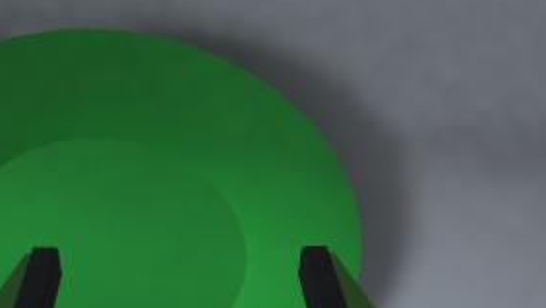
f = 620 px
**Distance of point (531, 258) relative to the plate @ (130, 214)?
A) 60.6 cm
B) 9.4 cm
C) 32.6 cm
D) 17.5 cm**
D)

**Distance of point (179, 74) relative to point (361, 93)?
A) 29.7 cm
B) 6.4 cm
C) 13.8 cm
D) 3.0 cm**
B)

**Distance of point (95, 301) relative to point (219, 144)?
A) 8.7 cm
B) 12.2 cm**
A)

